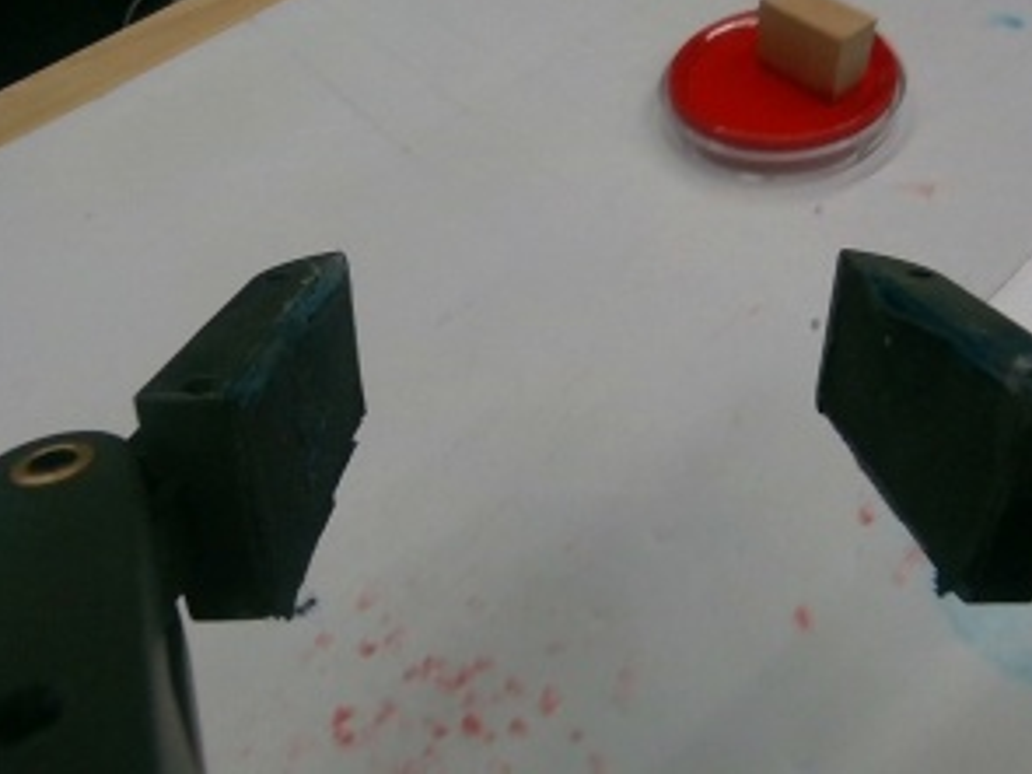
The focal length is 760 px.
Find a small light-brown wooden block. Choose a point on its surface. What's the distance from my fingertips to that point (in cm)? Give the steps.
Where the fingertips would meet: pixel (586, 321), depth ≈ 10.8 cm
Small light-brown wooden block: pixel (816, 29), depth ≈ 23.2 cm
Forward = object depth - fingertip depth = 23.2 - 10.8 = 12.4 cm
Right of the fingertips ≈ 7.6 cm
Down from the fingertips ≈ -9.5 cm
Straight-line distance = √(forward² + right² + down²) = √(12.4² + 7.6² + (-9.5)²) = 17.4 cm
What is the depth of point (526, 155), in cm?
27.6
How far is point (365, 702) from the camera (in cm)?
17.2
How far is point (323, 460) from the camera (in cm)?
9.6
